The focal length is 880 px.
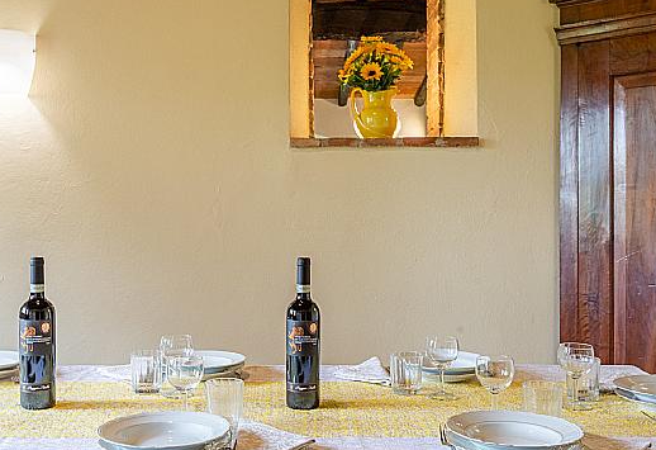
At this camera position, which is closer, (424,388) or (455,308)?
(424,388)

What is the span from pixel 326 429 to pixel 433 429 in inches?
7.8

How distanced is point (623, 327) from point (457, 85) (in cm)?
104

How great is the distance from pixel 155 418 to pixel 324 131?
1956 mm

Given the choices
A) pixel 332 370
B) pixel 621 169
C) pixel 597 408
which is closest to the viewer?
pixel 597 408

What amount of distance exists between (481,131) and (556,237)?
46 centimetres

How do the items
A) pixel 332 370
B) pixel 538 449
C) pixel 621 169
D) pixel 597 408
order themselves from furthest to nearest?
pixel 621 169
pixel 332 370
pixel 597 408
pixel 538 449

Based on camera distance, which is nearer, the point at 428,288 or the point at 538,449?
the point at 538,449

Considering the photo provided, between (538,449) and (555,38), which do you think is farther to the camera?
(555,38)

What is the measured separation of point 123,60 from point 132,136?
27 centimetres

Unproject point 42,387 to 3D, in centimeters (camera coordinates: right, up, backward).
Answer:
(-57, -32, -173)

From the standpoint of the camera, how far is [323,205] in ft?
10.2

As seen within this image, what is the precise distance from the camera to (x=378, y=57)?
325cm

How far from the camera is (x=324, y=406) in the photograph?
1.79m

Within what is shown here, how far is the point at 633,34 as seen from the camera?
2961 millimetres

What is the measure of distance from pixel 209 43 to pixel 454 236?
110 centimetres

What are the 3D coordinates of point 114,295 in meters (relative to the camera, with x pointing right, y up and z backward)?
(-0.76, -0.25, -3.11)

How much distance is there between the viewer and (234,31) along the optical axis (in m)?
3.09

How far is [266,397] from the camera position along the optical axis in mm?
1863

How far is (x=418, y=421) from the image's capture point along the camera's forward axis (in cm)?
168

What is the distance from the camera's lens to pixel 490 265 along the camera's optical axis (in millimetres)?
3143

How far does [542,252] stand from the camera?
315 centimetres

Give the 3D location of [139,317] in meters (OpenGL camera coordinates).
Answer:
(-0.67, -0.33, -3.11)
